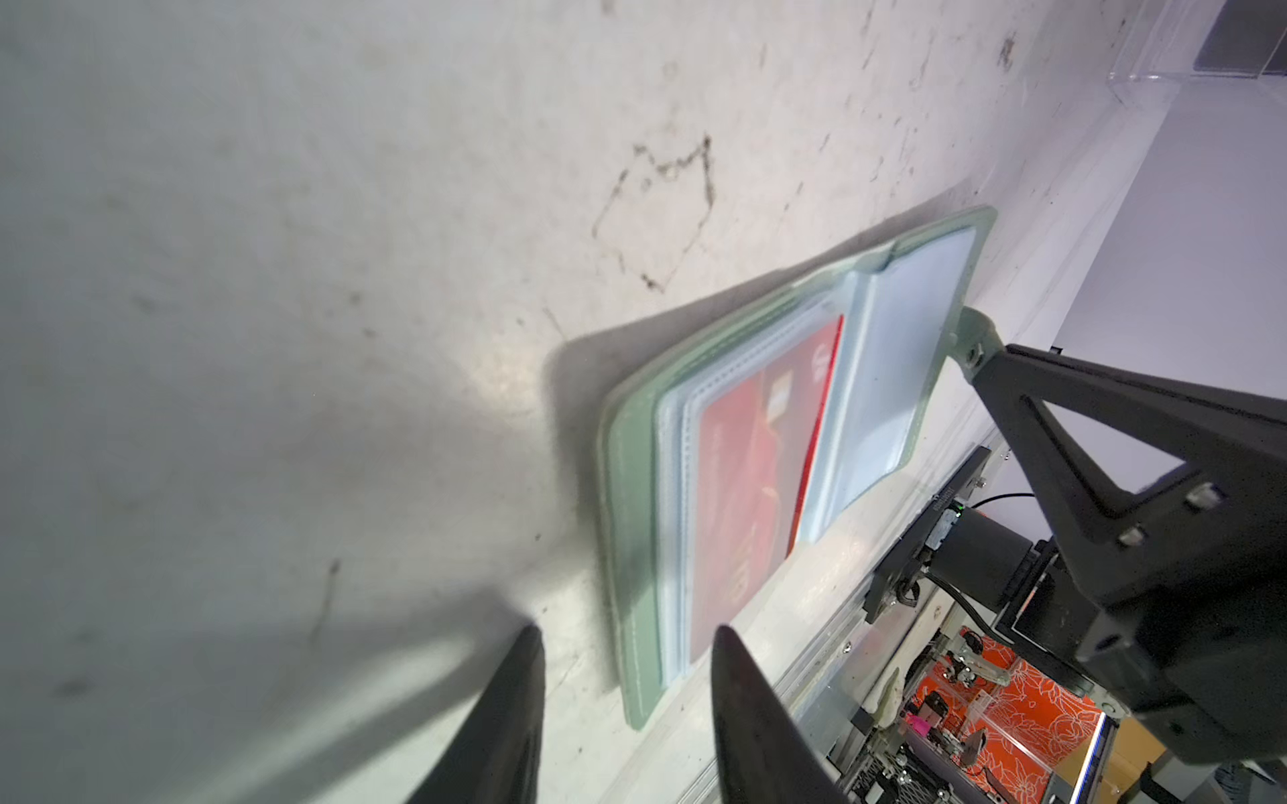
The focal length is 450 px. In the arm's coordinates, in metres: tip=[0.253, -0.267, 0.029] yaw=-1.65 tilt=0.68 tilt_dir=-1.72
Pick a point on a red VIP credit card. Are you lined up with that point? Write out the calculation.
Red VIP credit card: pixel (757, 431)
Where the gripper would land if lowered vertically: (608, 620)
Offset right in the image ≈ 0.044 m
Offset up in the image ≈ 0.031 m
Image right, in the arm's axes = (cos(yaw), sin(yaw)) = (cos(-1.65), sin(-1.65)) = (-0.079, -0.997)
Image up, in the arm's axes = (-sin(yaw), cos(yaw)) = (0.997, -0.079)
Move = offset right × image right + offset up × image up = 0.044 × (-0.079, -0.997) + 0.031 × (0.997, -0.079) = (0.027, -0.046) m
New position = tip + move = (0.253, -0.267) + (0.027, -0.046) = (0.280, -0.313) m
Distance to move = √(0.027² + (-0.046)²) = 0.053 m
Lined up (within 0.02 m)? 0.053 ≥ 0.02, so no
